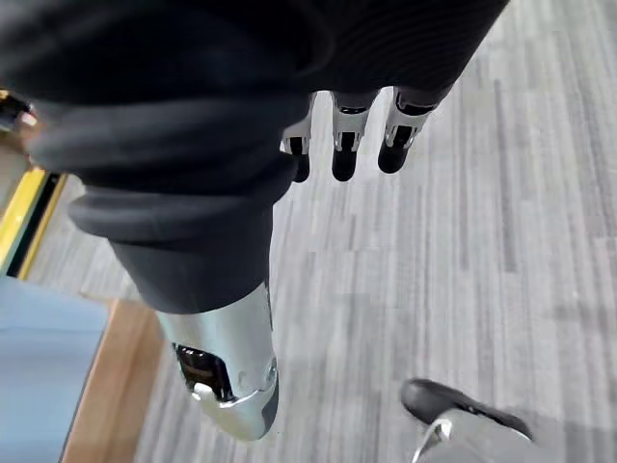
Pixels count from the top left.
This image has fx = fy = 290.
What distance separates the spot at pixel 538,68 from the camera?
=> about 66.2 cm
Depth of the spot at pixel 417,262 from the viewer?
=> about 64.8 cm
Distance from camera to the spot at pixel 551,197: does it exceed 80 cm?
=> no
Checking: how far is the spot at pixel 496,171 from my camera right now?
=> about 63.2 cm
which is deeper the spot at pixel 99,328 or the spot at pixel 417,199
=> the spot at pixel 99,328
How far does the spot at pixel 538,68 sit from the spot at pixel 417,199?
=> about 40.2 cm
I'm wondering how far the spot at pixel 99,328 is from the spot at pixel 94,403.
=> about 21.2 cm
